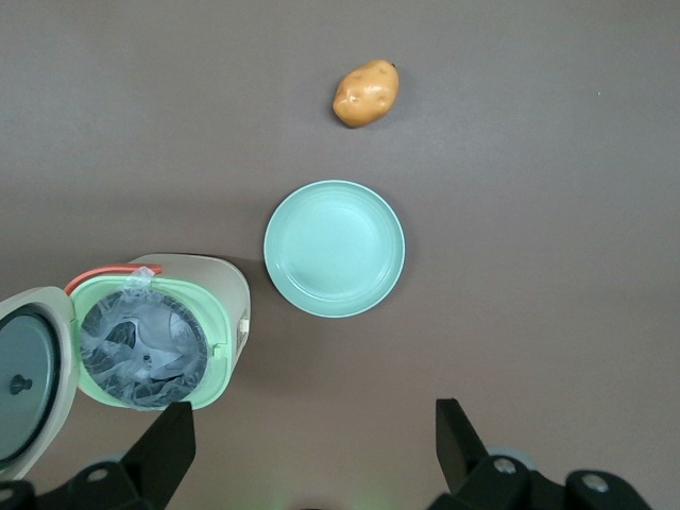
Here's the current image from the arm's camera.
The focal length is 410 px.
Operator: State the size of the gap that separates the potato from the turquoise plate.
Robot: 7.4 centimetres
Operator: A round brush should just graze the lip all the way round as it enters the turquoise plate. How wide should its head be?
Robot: 18.5 centimetres
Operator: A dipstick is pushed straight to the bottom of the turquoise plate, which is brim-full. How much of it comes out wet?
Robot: 1.5 centimetres
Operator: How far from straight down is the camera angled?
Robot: 13 degrees
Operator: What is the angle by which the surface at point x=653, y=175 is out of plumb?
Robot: 90 degrees
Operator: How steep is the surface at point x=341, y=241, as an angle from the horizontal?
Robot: 1 degree
